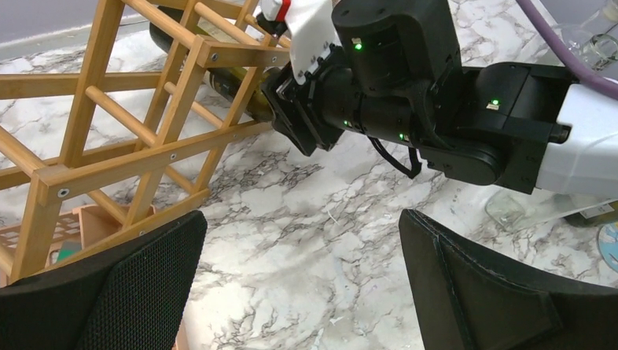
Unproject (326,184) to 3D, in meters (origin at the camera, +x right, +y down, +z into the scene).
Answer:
(0.026, 0.014, 0.495)

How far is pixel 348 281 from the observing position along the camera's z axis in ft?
1.476

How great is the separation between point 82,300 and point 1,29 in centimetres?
66.2

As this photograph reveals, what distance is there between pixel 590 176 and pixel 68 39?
0.691 m

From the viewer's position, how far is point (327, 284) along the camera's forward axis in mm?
447

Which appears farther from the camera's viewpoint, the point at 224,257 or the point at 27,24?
the point at 27,24

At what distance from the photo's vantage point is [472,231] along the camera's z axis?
487mm

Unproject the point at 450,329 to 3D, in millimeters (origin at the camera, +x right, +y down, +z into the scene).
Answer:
(40, 44, 94)

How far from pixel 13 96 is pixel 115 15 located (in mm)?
110

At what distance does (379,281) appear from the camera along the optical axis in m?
0.453

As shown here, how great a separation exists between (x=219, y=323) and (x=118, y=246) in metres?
0.364

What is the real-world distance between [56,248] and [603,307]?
1.707 feet

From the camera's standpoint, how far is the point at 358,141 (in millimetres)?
524

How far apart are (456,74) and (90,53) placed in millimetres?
324

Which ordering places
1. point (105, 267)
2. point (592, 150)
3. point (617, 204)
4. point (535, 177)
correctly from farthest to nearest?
1. point (617, 204)
2. point (535, 177)
3. point (592, 150)
4. point (105, 267)

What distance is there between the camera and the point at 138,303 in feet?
0.310

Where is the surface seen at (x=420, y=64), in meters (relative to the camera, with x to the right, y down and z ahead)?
(0.071, -0.070, 0.214)

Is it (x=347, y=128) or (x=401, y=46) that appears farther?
(x=347, y=128)

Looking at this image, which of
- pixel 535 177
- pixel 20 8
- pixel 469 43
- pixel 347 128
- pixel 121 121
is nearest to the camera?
pixel 535 177

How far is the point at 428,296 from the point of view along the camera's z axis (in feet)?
0.367

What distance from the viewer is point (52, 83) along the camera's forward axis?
31.5cm

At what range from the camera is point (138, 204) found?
1.142 feet

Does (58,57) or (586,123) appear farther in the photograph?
(58,57)
